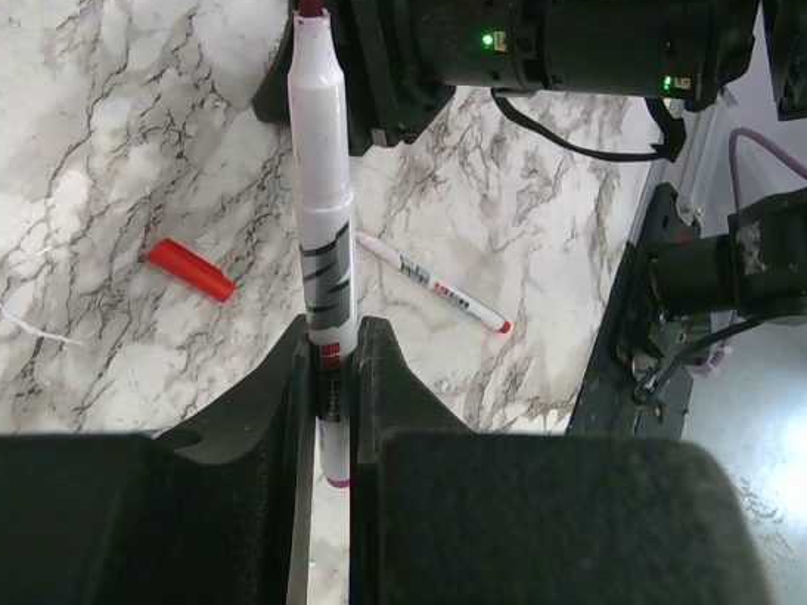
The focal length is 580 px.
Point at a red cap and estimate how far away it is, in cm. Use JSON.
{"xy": [167, 254], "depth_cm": 25.7}
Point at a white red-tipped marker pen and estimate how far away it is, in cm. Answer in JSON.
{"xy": [314, 77], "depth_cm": 8.3}
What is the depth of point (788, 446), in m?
0.595
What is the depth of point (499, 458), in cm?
3.3
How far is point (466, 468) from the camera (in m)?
0.033
